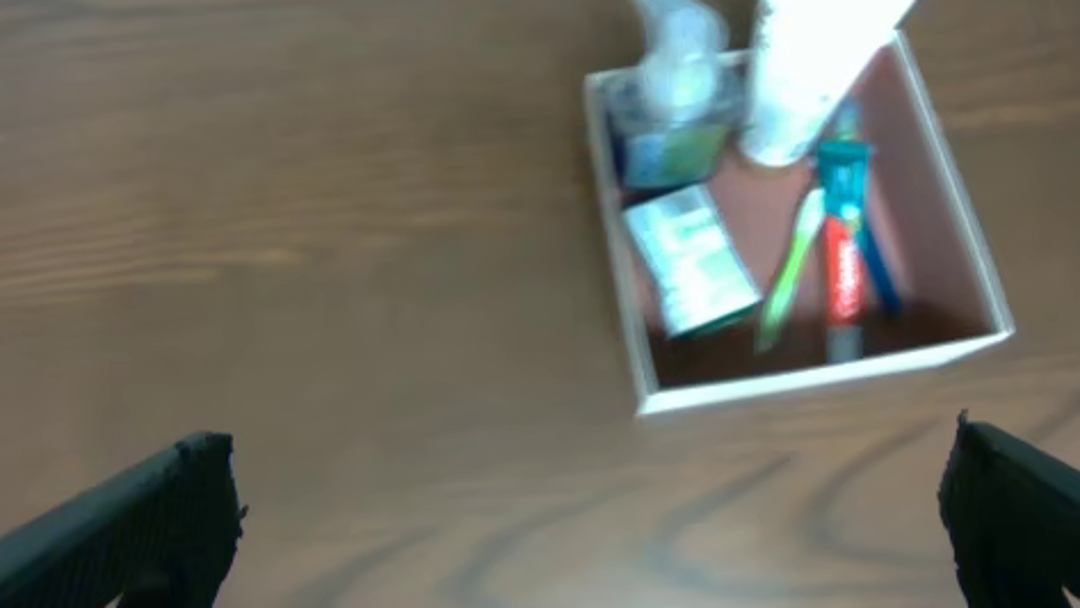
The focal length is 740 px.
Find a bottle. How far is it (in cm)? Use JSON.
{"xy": [674, 99], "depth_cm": 39.9}
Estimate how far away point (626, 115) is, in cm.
42.9
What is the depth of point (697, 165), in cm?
46.7
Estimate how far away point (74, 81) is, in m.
0.563
